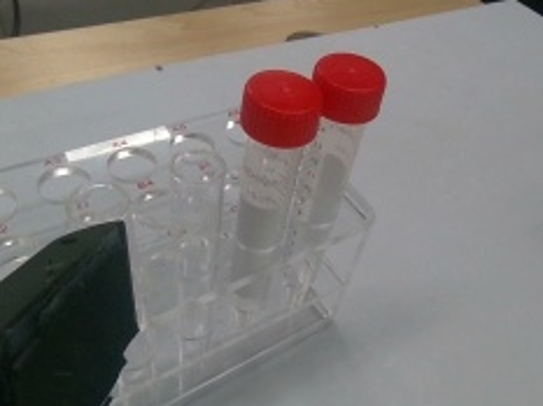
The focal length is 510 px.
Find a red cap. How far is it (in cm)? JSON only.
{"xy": [280, 96], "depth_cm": 12.9}
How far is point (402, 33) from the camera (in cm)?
44.2
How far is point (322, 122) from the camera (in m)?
0.147
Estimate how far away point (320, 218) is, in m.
0.178
